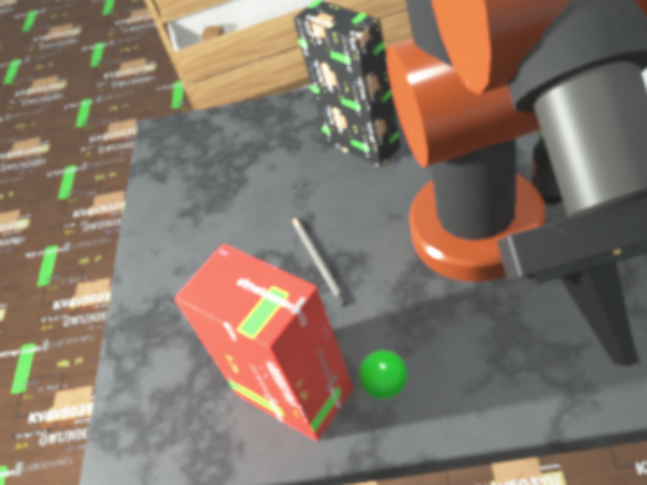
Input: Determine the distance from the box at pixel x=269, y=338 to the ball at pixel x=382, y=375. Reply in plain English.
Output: They're about 15.1 cm apart.
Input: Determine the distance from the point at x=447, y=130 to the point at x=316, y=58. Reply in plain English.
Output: They're about 27.1 cm apart.
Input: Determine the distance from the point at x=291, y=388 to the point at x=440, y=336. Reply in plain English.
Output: They're about 19.2 cm apart.
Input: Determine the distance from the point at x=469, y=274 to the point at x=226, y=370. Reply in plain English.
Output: They're about 26.5 cm apart.
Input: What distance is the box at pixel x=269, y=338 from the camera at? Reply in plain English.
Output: Close to 53.8 cm.
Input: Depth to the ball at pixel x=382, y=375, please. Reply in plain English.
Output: 64.4 cm or so.
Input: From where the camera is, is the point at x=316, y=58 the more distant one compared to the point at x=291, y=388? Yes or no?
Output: Yes.
